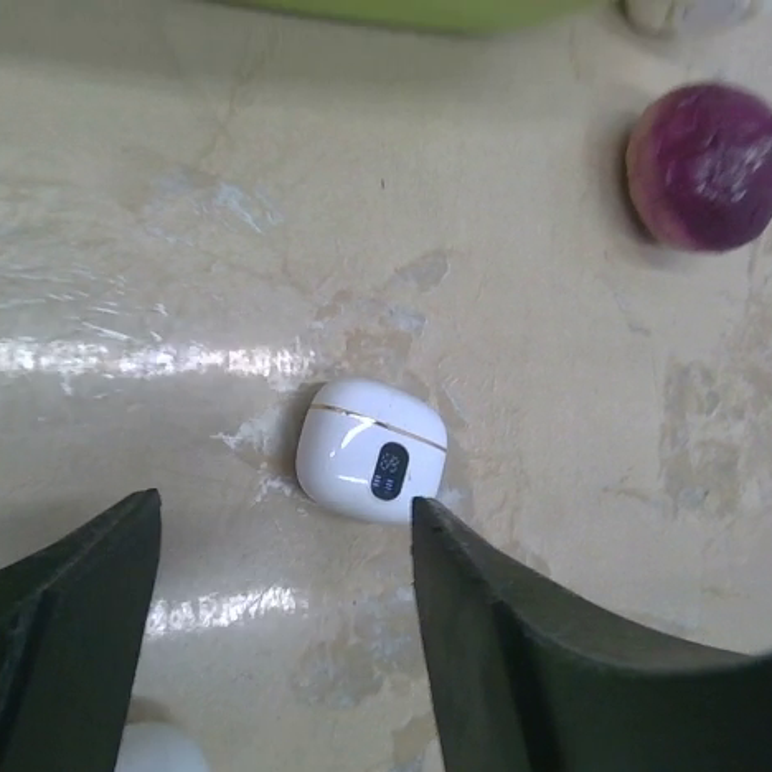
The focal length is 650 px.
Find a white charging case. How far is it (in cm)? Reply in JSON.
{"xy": [371, 446], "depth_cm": 20.4}
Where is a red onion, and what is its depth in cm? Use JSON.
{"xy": [710, 149], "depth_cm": 26.5}
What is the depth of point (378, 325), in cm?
23.6
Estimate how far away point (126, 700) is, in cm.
11.8
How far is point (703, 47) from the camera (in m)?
0.345
